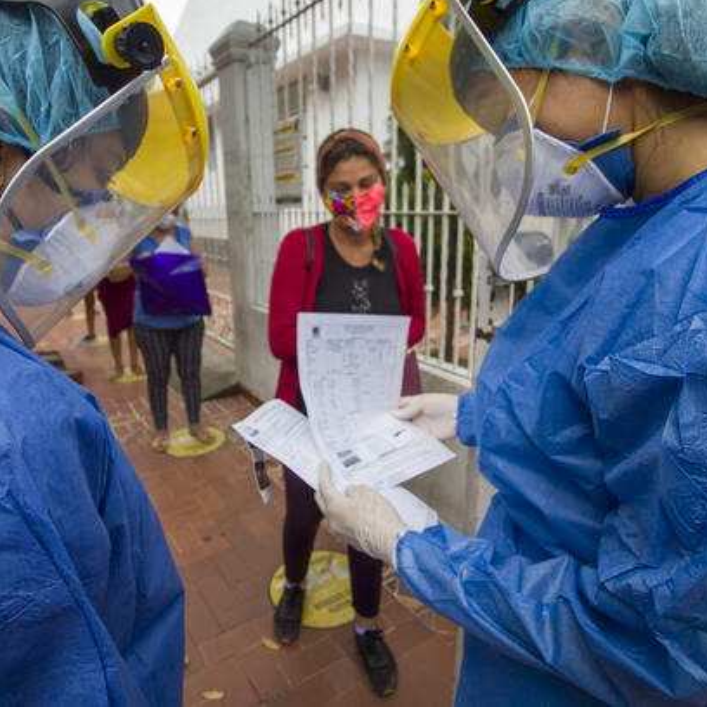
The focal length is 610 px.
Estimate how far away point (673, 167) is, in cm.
54.2
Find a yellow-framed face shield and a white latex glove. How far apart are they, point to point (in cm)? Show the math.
Yellow-framed face shield: pixel (96, 188), depth ≈ 59.5 cm
White latex glove: pixel (361, 517), depth ≈ 69.8 cm
Offset across the image ≈ 44.5 cm
Depth offset = 69.8 - 59.5 = 10.3 cm
Straight-line distance = √(offset across the image² + depth offset²) = √(44.5² + 10.3²) = 45.7 cm
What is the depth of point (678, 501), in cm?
44.0
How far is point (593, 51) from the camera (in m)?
0.54
